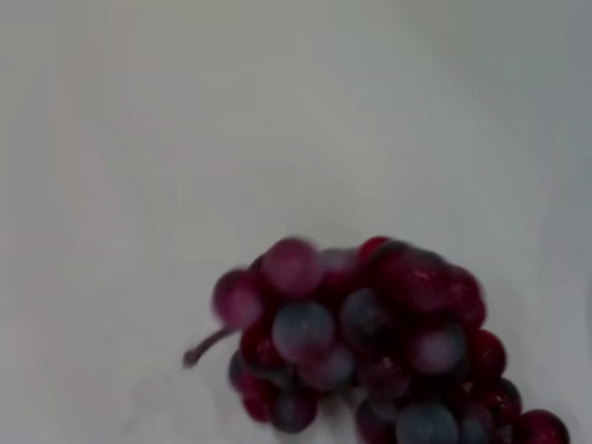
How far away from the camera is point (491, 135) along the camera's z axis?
11.15 inches

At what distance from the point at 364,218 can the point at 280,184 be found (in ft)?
0.149

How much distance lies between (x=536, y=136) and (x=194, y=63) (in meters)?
0.184

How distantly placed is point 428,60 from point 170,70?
0.140m

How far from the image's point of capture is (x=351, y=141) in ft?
0.945

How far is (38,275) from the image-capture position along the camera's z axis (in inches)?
10.67

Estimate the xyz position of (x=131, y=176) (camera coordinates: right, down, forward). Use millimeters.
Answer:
(-81, -25, 289)

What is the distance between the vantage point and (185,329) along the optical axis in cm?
25.9

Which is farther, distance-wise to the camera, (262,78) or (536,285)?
(262,78)

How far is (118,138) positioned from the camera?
0.977 ft

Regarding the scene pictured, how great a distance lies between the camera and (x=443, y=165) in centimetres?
27.9

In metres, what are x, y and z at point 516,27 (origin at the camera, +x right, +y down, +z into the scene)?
(0.121, -0.105, 0.304)

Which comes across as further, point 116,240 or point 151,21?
point 151,21

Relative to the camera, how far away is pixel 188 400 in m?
0.252

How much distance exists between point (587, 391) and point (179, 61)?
0.259 metres

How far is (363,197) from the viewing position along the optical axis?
0.276 m

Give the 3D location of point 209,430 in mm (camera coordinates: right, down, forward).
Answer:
(-35, 89, 244)

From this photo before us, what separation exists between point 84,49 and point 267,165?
0.132 m

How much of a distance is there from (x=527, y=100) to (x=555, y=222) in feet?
0.217

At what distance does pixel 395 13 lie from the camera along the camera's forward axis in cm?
31.8
